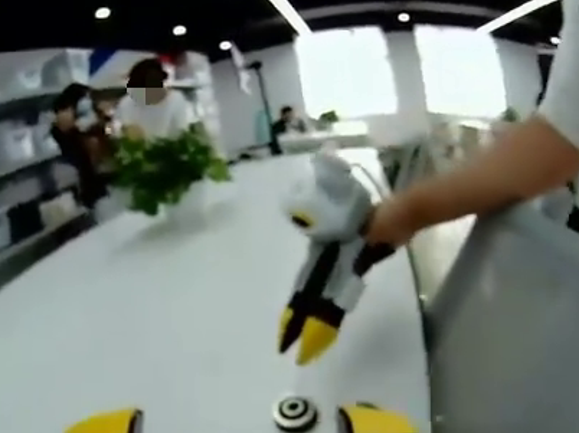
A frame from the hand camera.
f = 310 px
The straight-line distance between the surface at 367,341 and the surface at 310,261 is 12.9 cm.
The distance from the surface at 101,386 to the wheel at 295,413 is 26.6 cm.
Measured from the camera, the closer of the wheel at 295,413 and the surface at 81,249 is the wheel at 295,413.
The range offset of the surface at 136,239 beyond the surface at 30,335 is 44.8 cm.
